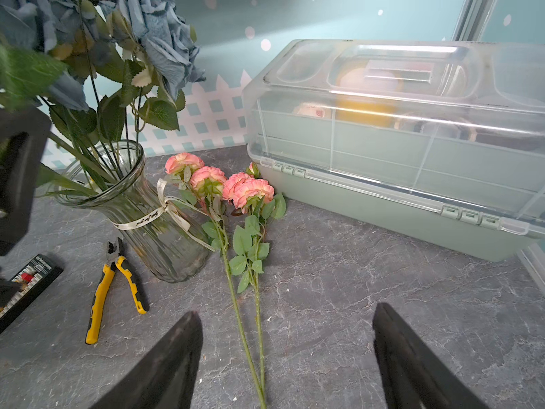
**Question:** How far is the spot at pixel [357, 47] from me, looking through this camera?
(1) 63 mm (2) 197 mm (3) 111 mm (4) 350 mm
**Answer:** (4)

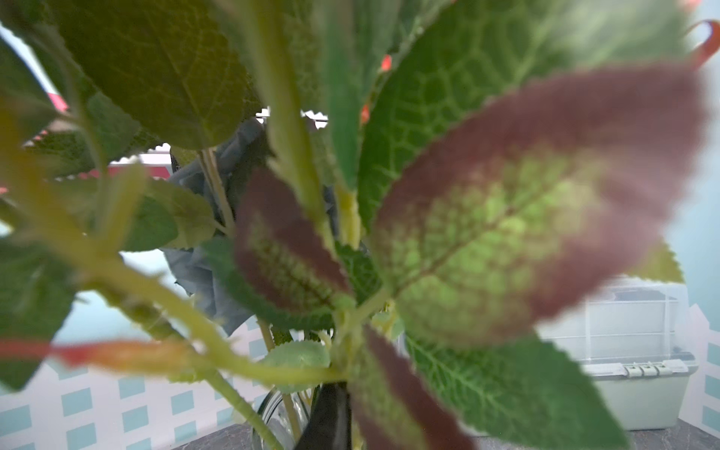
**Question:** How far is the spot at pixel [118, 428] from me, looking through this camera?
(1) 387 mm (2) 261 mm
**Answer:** (1)

